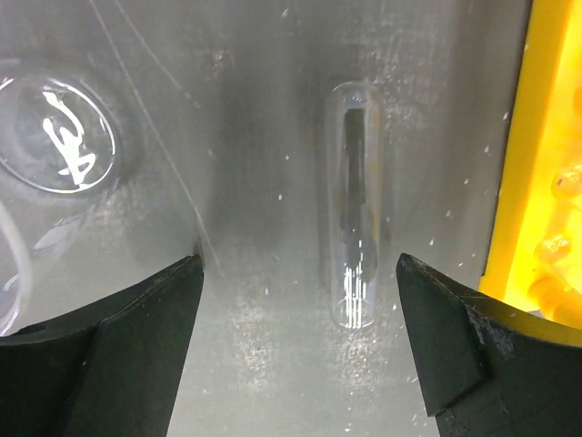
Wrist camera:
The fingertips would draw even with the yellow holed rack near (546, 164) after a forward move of 1.6 centimetres.
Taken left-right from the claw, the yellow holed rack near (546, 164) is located 8.9 centimetres right.
